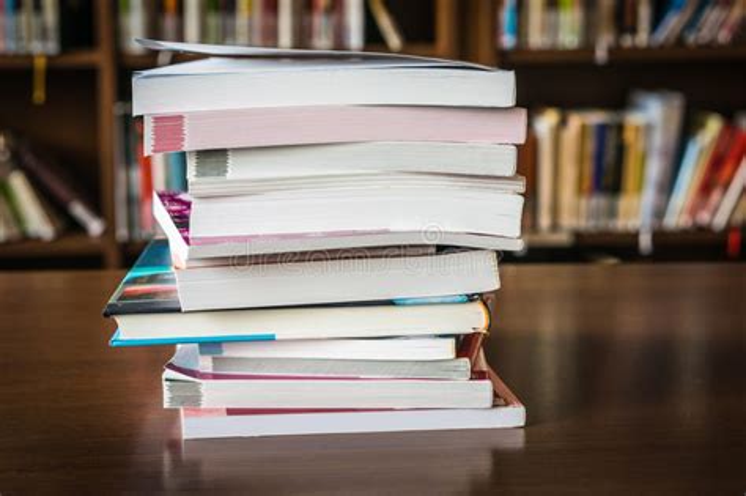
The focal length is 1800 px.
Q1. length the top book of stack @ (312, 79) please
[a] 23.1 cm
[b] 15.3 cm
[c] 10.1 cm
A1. a

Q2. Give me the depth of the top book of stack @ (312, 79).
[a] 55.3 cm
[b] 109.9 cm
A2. b

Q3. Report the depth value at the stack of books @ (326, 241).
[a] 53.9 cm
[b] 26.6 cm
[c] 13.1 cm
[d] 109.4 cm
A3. d

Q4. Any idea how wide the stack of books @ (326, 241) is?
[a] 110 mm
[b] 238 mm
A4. b

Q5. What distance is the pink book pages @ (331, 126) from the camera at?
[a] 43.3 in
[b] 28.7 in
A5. a

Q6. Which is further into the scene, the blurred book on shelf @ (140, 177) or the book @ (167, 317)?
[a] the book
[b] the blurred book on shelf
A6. b

